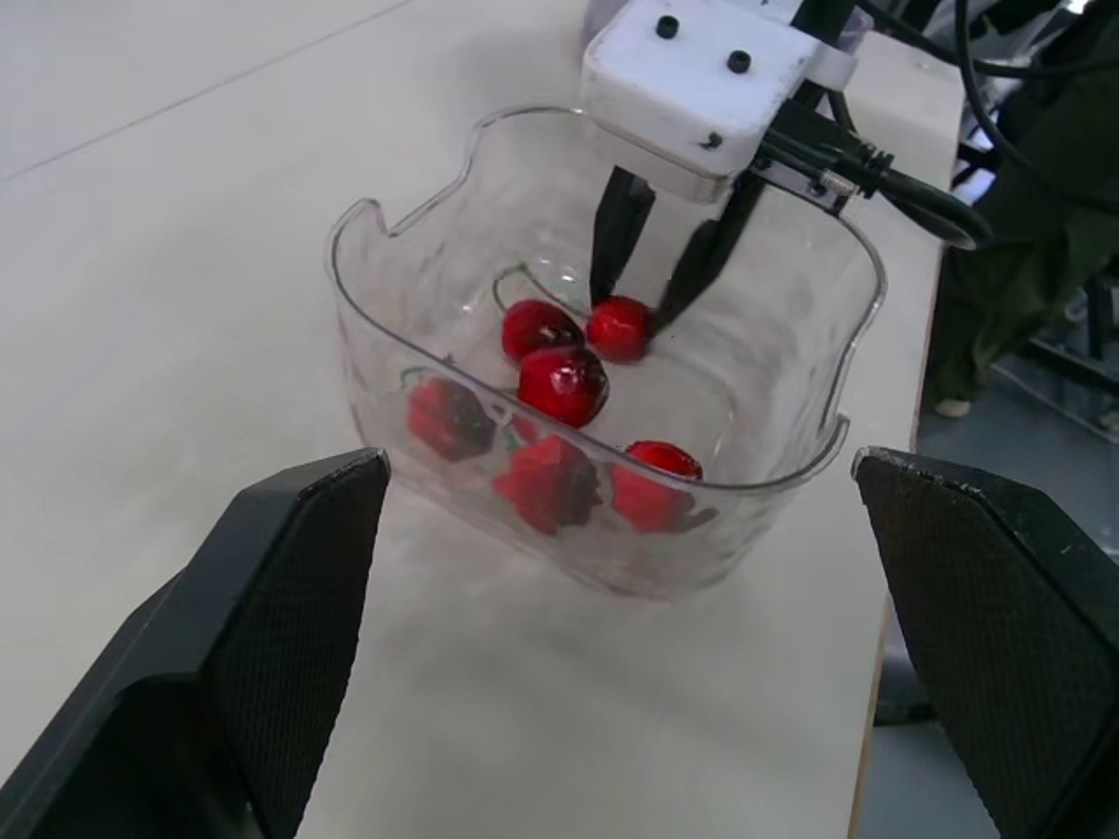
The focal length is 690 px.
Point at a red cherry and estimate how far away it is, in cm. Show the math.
Pixel: (565, 383)
Endpoints: (523, 360), (604, 400)
Size in pixels = √((604 - 523)² + (400 - 360)²) = 90 px
Physical size ≈ 3.2 cm
Depth = focal length × physical size / size in pixels = 690 × 3.2 / 90 = 24.5 cm
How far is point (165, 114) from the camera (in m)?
0.34
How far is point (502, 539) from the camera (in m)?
0.22
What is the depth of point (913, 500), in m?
0.09
